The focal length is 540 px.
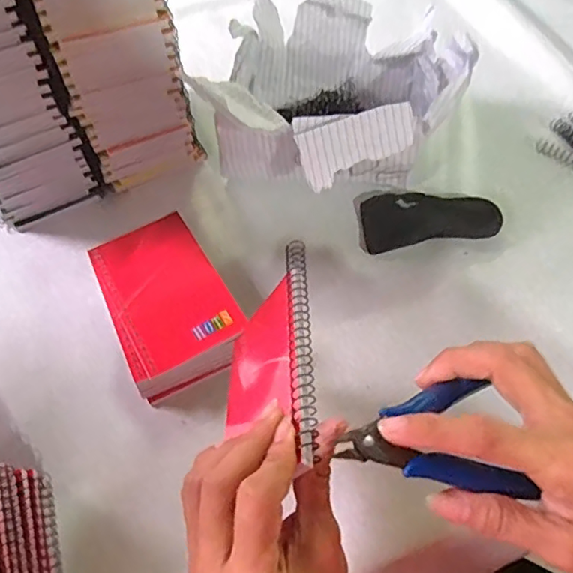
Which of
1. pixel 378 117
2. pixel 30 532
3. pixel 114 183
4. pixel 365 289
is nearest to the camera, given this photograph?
pixel 30 532

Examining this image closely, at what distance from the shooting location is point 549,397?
0.827 feet

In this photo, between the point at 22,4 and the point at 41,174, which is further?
the point at 41,174

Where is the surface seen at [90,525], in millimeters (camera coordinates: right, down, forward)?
(-132, 161, 366)

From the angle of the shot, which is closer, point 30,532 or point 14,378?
point 30,532

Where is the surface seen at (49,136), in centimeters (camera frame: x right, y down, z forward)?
(-19.6, -12.4, 44.9)

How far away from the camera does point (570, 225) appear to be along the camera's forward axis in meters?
0.481

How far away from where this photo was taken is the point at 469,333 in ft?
1.425

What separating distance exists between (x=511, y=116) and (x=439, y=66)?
135 millimetres

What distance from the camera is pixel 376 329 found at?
1.447 feet

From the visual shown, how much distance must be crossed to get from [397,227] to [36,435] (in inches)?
13.33

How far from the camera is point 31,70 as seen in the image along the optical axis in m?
0.402

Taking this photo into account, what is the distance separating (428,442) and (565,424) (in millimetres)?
63

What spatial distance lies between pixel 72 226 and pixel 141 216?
0.209ft

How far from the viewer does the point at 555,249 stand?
0.473 m

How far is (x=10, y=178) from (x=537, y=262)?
458mm

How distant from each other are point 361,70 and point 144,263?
289 mm

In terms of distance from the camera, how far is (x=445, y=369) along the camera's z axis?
0.275 meters

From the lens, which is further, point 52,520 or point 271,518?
point 52,520

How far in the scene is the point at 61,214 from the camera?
51.0 cm

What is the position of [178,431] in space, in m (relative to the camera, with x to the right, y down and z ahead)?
(-0.080, 0.108, 0.401)

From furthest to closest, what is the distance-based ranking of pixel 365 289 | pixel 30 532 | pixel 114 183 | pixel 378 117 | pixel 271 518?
1. pixel 114 183
2. pixel 365 289
3. pixel 378 117
4. pixel 30 532
5. pixel 271 518

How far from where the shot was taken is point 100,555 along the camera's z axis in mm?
356
